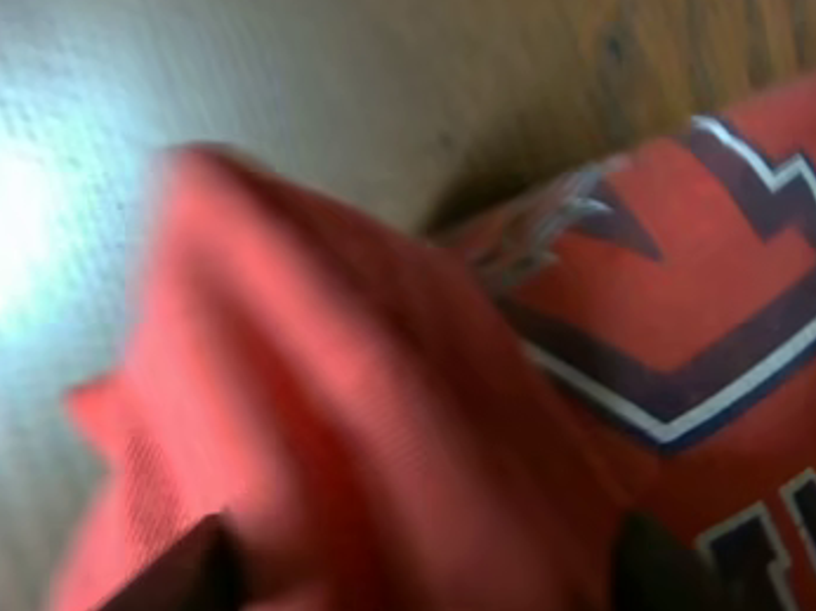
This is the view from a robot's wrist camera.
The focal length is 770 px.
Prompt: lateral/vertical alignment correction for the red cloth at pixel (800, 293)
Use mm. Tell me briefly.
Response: 62 millimeters right and 20 millimeters up, then it's aligned.

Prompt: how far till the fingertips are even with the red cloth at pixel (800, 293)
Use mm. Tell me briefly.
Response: Approx. 41 millimeters.

